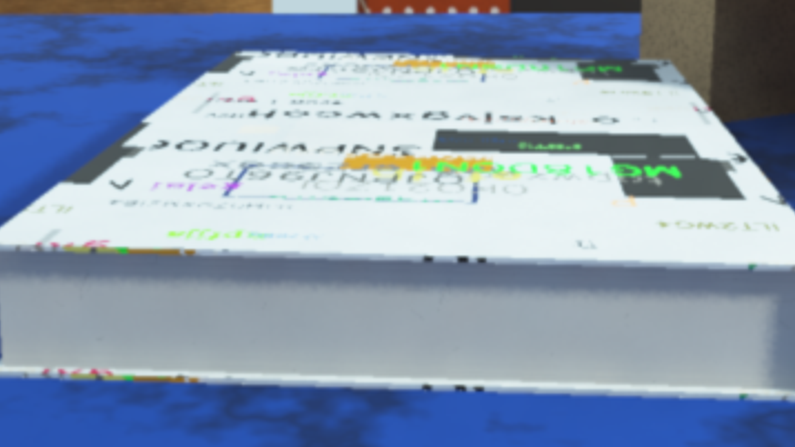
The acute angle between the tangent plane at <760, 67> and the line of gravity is 0 deg.
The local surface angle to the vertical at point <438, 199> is 90 deg.
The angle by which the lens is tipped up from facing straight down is 73 deg.
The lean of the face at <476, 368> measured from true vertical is 1 deg.
